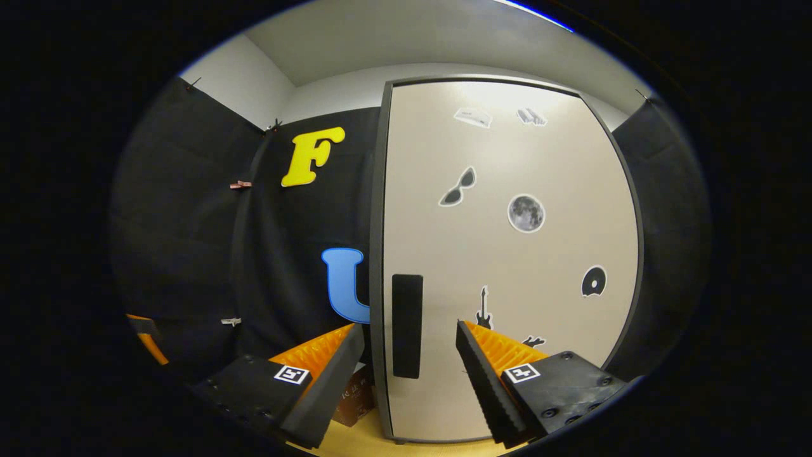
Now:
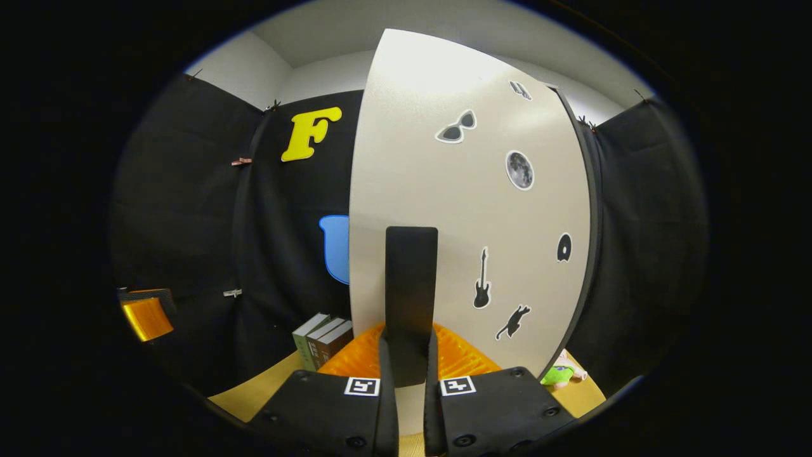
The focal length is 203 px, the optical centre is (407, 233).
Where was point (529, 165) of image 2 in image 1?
[538, 205]
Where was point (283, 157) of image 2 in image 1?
[283, 182]
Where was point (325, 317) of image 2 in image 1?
hidden
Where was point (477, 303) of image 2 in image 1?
hidden
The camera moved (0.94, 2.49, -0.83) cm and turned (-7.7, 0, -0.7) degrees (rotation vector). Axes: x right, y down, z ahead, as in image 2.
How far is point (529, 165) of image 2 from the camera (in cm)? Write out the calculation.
Match in image 1: (538, 205)
Lens distortion: too large to triangulate
Estimated depth ≈ 15.1 cm
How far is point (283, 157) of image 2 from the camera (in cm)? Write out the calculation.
Match in image 1: (283, 182)
Lens distortion: too large to triangulate
Estimated depth ≈ 54.1 cm
